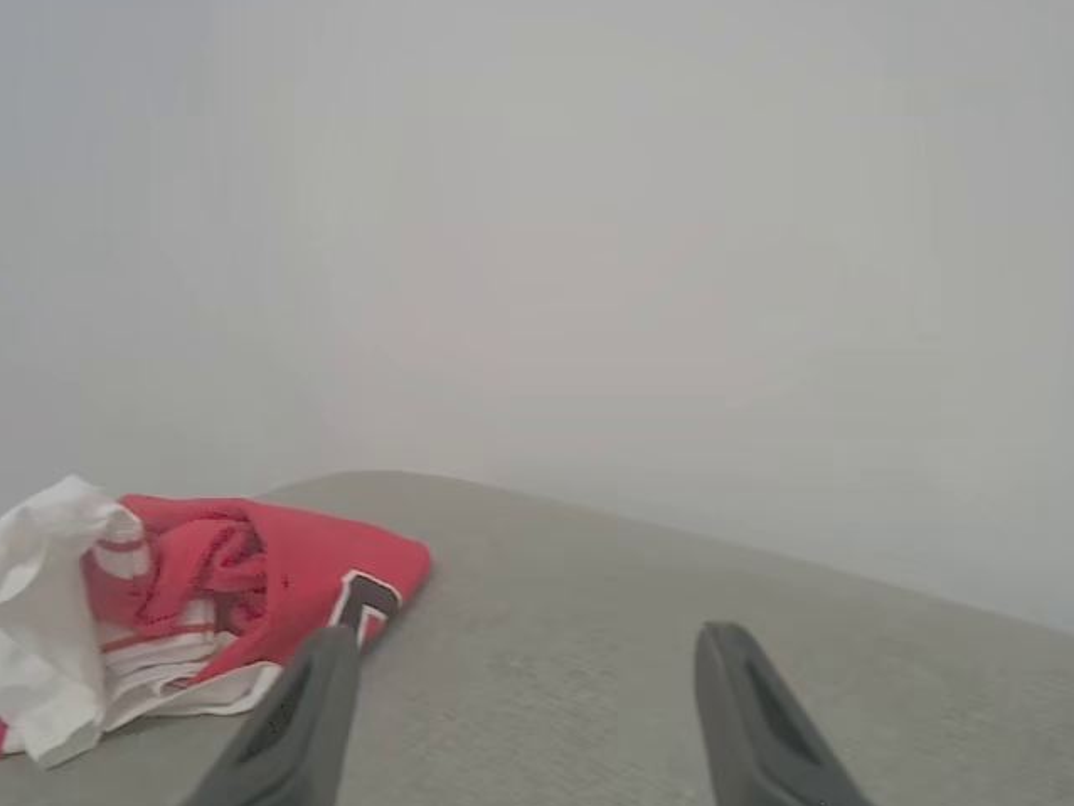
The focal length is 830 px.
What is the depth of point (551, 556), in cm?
44.3
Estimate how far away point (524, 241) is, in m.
0.62
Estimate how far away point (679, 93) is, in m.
0.50
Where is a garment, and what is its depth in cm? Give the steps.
Pixel: (110, 613)
Endpoints: (97, 489), (161, 714)
Apparent size = √((161 - 97)² + (714 - 489)²) = 234 px
Actual size ≈ 9.6 cm
Depth = focal length × actual size / apparent size = 830 × 9.6 / 234 = 34.1 cm
